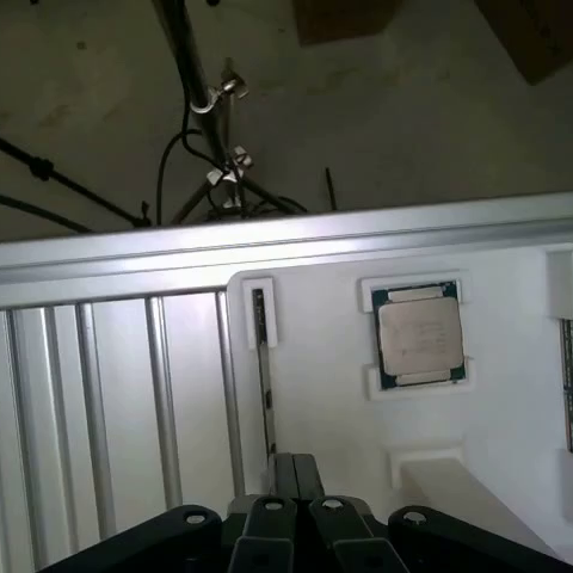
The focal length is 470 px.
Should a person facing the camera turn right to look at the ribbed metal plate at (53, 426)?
Yes.
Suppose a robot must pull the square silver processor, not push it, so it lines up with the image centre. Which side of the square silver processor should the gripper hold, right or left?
Left.
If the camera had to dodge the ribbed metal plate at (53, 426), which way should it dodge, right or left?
Right.
